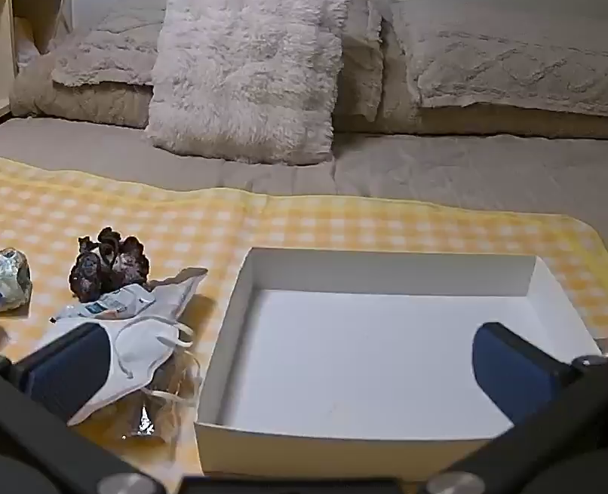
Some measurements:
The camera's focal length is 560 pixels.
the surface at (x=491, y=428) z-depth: 418 mm
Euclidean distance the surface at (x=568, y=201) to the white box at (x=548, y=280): 361 mm
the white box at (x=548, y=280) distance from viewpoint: 544 mm
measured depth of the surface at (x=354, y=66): 1092 mm
